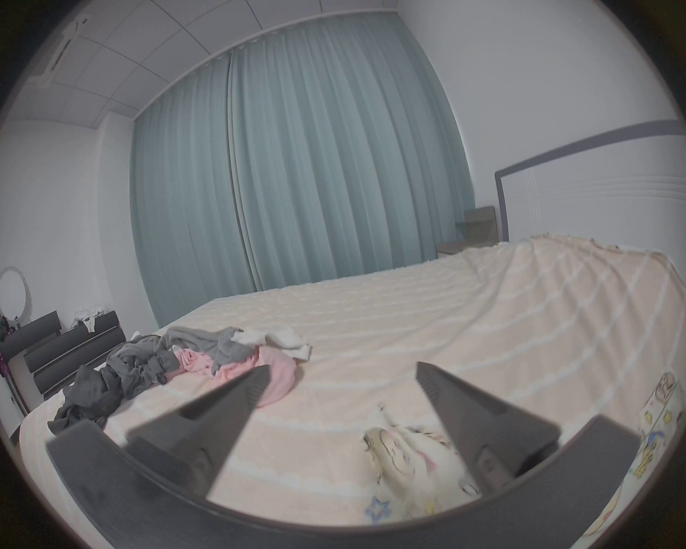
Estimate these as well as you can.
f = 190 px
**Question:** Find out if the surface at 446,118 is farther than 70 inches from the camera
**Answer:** No.

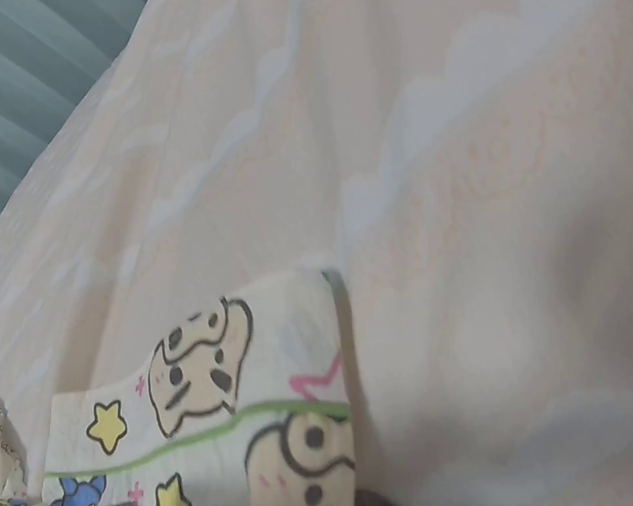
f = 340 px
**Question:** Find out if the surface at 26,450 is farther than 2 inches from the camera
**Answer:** Yes.

